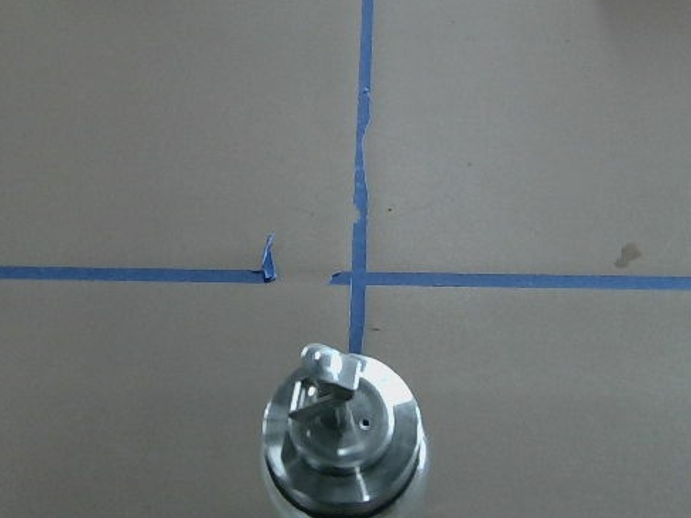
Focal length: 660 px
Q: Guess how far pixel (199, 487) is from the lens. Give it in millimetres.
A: Depth: 360 millimetres.
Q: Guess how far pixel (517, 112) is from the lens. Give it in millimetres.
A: Depth: 517 millimetres.
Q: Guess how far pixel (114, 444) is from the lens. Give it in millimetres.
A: Depth: 373 millimetres.
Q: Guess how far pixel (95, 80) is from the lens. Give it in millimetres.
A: Depth: 540 millimetres.
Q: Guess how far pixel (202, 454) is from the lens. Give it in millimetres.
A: Depth: 370 millimetres.
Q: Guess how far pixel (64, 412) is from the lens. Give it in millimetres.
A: Depth: 384 millimetres.
